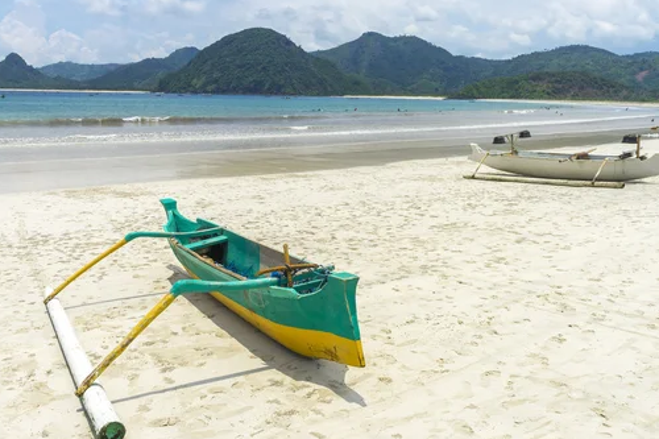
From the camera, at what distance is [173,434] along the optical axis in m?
4.23

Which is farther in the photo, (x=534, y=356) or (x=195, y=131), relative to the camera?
(x=195, y=131)

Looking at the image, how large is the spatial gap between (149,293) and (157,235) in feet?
2.45

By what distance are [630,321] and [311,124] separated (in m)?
39.5

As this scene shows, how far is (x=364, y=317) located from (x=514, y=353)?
5.48ft

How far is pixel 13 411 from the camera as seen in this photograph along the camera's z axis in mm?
4546

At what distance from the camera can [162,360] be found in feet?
17.8

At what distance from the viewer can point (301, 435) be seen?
13.6 ft

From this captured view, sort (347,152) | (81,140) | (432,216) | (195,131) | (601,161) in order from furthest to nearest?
1. (195,131)
2. (81,140)
3. (347,152)
4. (601,161)
5. (432,216)

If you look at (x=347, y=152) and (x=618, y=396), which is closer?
(x=618, y=396)

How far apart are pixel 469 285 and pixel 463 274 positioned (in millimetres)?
432

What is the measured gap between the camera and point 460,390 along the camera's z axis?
4.70m

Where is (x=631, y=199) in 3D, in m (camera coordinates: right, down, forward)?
(6.65, -0.43, 12.60)

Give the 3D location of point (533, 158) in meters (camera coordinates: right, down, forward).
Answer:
(5.59, -1.66, 15.81)

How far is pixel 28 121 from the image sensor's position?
42.5 metres

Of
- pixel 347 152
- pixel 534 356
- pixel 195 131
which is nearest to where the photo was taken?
pixel 534 356

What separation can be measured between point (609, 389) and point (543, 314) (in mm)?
1600

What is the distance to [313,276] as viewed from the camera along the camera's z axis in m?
5.66

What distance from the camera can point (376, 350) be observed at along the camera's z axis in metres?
5.52

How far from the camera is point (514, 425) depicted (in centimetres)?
417

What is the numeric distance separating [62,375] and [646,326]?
563 centimetres

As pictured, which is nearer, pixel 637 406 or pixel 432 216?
pixel 637 406

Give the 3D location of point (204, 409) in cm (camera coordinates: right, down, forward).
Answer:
(-97, 148, 456)
